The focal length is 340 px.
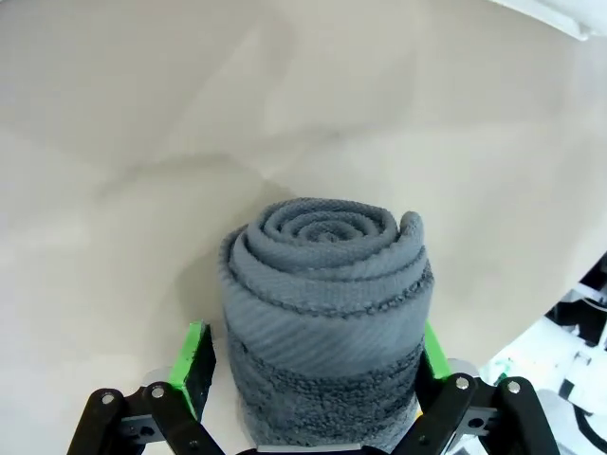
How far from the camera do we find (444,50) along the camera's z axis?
0.17 m

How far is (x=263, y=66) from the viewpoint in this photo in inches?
5.12

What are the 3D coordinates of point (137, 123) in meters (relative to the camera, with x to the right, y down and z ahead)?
(-0.063, -0.041, 0.116)

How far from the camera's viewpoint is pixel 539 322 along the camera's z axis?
0.53 meters

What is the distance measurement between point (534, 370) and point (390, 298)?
1.970 ft

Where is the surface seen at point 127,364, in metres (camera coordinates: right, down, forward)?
(-0.081, 0.061, 0.138)

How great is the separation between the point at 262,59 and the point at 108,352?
0.474 ft

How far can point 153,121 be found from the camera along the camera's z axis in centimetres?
11.8

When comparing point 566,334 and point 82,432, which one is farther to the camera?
point 566,334

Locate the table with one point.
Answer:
(143, 141)

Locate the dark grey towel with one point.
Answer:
(328, 313)

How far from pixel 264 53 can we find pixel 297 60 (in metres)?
0.01

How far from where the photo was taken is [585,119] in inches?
10.71

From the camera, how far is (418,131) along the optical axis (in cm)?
17.2

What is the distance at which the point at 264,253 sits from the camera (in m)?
0.10

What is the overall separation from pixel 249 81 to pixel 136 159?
55 mm

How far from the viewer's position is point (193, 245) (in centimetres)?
13.8

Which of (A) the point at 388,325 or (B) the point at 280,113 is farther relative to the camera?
(B) the point at 280,113

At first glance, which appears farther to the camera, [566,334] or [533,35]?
[566,334]
